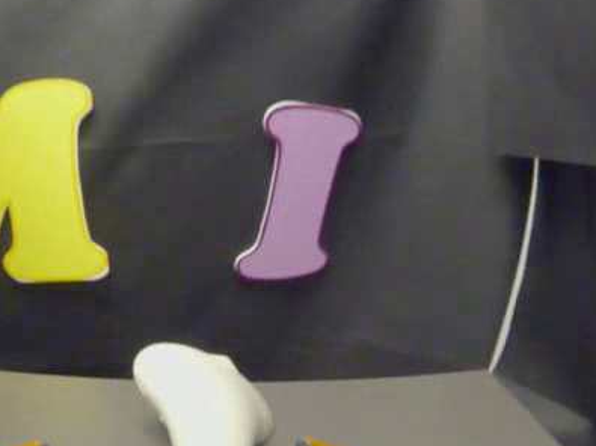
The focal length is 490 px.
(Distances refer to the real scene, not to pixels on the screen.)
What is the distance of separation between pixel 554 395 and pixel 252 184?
0.644 meters

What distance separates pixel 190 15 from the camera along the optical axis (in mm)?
608

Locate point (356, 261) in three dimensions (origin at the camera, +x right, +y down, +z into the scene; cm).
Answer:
(9.0, 6.4, 74.0)

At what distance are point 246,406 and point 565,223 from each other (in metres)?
0.620

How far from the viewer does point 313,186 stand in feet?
2.298

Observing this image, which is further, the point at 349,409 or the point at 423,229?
the point at 423,229

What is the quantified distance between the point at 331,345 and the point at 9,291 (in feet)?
1.674

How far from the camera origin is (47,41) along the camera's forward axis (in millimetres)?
578

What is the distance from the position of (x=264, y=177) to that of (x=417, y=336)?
391 mm

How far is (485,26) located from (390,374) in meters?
0.677

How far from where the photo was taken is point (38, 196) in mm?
619

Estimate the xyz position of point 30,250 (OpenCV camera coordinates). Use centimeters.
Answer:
(-37.9, 4.0, 63.3)

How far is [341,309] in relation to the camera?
75.2 centimetres

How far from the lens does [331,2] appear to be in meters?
0.650

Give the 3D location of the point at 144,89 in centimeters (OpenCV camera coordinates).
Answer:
(-19.7, -21.1, 62.2)

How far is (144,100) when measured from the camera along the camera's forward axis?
0.626 meters

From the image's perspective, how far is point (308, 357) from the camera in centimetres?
75.9

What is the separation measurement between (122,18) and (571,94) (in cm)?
62.8

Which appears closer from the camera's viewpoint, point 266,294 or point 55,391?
point 55,391

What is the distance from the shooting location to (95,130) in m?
0.619

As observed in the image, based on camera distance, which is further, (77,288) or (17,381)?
(77,288)
